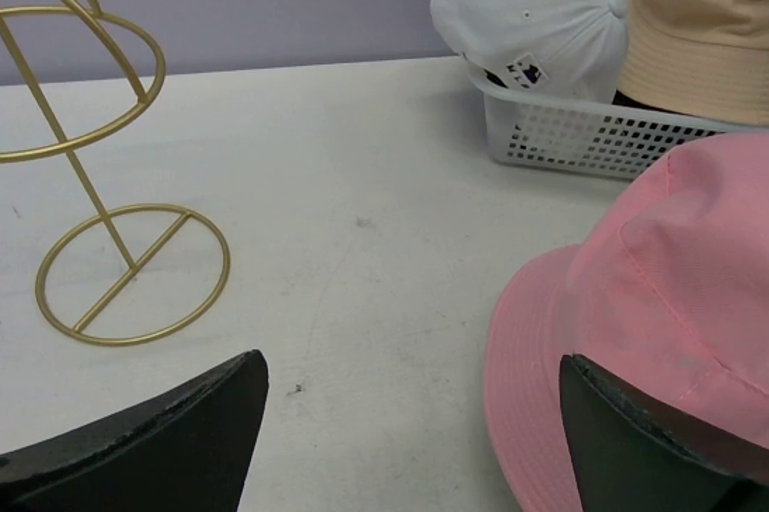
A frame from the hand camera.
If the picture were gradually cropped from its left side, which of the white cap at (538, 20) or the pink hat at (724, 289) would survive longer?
The pink hat
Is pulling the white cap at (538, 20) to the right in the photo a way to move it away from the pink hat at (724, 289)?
No
